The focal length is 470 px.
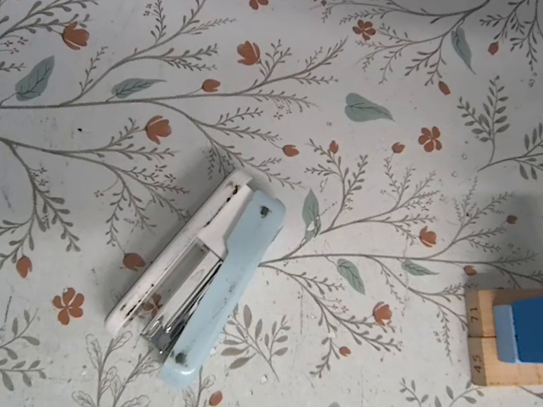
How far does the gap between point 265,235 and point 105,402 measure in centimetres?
11.5

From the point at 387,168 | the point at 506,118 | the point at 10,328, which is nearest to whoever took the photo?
the point at 10,328

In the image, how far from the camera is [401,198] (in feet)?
0.97

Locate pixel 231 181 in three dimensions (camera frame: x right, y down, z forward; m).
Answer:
(-0.022, -0.011, 0.249)

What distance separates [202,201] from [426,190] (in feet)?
0.46

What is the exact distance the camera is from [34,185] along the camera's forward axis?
0.26 m

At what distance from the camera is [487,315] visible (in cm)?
27.1

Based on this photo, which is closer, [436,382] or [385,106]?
[436,382]

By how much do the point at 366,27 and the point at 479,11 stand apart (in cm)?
8.6

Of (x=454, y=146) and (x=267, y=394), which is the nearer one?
(x=267, y=394)

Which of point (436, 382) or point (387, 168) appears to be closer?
point (436, 382)

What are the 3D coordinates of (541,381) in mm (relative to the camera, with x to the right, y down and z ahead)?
(150, 93, 268)

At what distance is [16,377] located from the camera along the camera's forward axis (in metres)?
0.23

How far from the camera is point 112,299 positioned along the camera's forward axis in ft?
0.82

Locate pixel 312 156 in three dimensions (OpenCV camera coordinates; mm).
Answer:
(24, -27, 291)

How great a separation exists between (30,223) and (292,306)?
151 mm

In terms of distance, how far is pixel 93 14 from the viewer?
289 millimetres

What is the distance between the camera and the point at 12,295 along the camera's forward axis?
24.3 centimetres

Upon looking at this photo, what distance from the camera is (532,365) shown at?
265mm

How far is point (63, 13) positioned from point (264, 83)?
12.9cm

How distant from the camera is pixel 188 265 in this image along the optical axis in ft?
0.81

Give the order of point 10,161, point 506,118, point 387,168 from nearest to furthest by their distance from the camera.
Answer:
point 10,161 → point 387,168 → point 506,118

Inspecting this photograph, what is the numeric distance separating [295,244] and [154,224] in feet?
0.27
